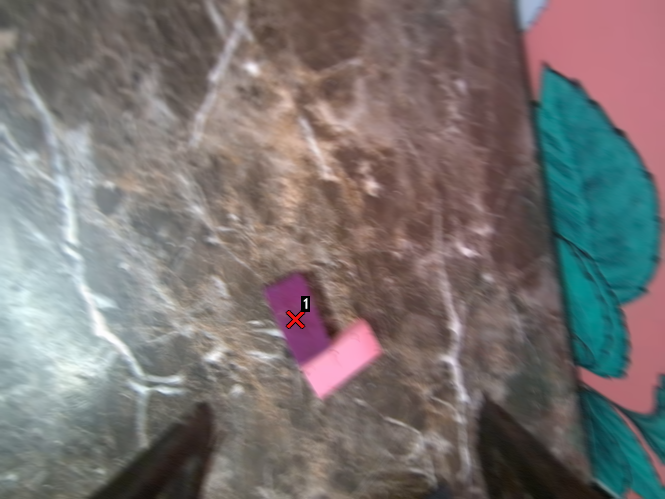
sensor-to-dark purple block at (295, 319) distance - 8 inches
